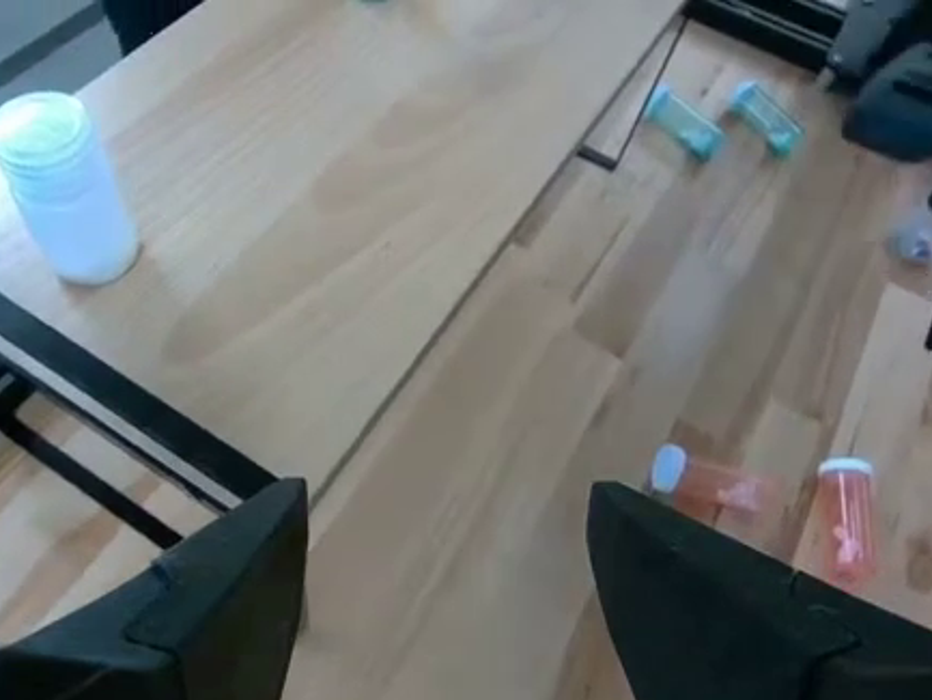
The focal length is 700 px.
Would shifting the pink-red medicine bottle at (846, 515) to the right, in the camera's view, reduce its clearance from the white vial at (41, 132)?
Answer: no
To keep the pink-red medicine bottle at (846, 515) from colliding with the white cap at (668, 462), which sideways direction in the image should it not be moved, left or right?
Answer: left
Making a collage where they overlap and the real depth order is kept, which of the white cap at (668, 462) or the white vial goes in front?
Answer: the white vial
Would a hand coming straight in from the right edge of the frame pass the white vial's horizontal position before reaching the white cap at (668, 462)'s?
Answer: no
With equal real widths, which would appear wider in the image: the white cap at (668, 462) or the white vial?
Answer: the white vial
